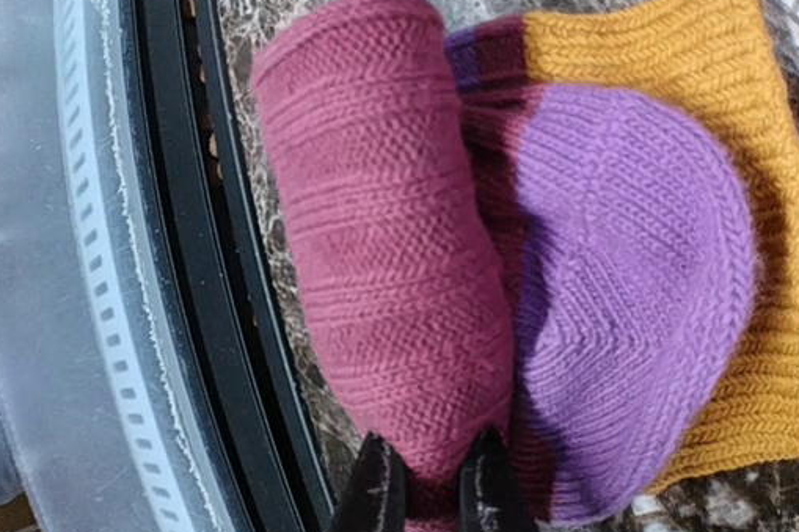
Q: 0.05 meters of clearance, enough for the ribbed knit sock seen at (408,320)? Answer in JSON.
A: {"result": true}
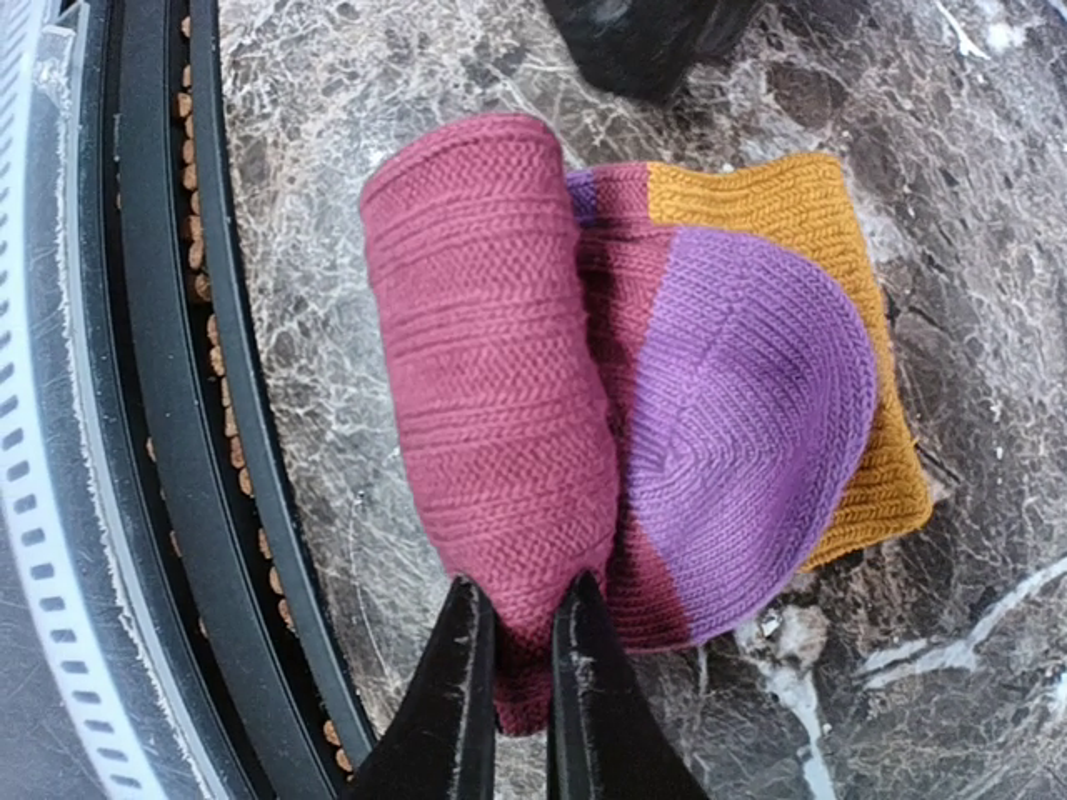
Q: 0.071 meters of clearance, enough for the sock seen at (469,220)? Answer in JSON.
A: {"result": true}
